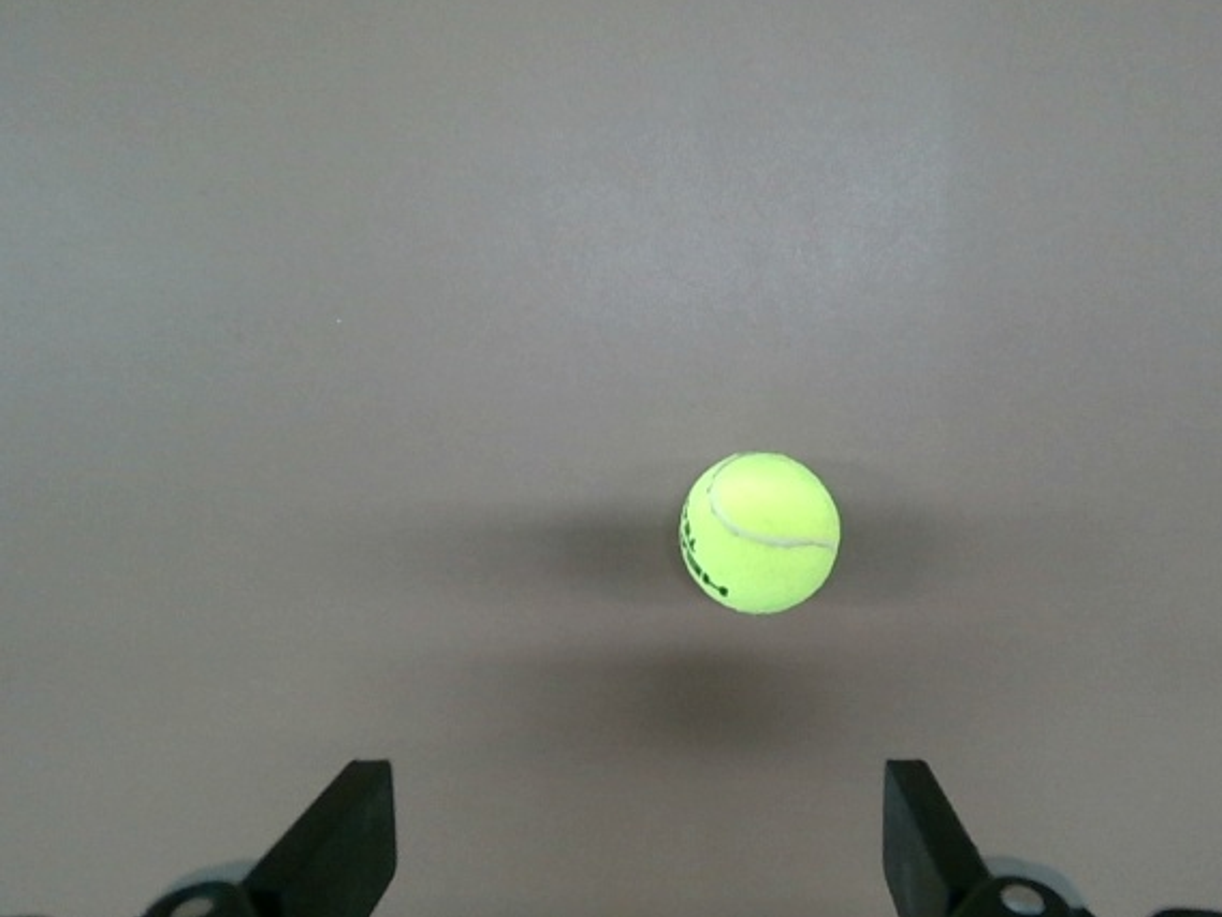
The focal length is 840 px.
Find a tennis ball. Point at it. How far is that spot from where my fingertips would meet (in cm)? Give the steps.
Where the fingertips would meet: at (641, 775), depth ≈ 16.4 cm
Tennis ball: at (761, 520), depth ≈ 31.7 cm
Ahead = object depth − fingertip depth = 31.7 − 16.4 = 15.3 cm
Right of the fingertips ≈ 3.6 cm
Down from the fingertips ≈ -3.9 cm
Distance = √(ahead² + right² + down²) = √(15.3² + 3.6² + (-3.9)²) = 16.2 cm
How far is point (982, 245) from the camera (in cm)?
35.5
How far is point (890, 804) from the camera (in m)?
0.144
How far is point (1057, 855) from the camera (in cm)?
38.7
